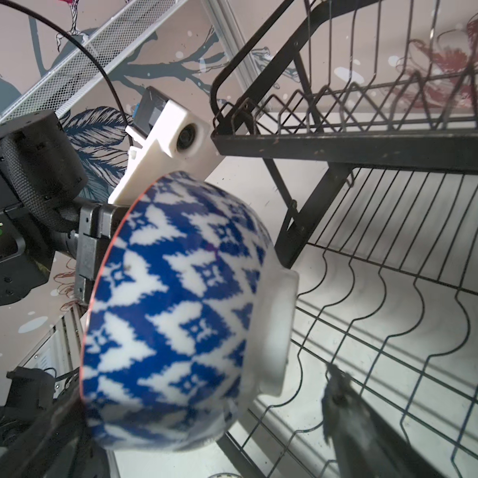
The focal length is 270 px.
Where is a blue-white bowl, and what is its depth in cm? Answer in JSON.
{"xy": [169, 381], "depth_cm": 7.6}
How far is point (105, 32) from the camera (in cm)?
51.5
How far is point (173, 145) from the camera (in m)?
0.188
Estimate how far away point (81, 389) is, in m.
0.078
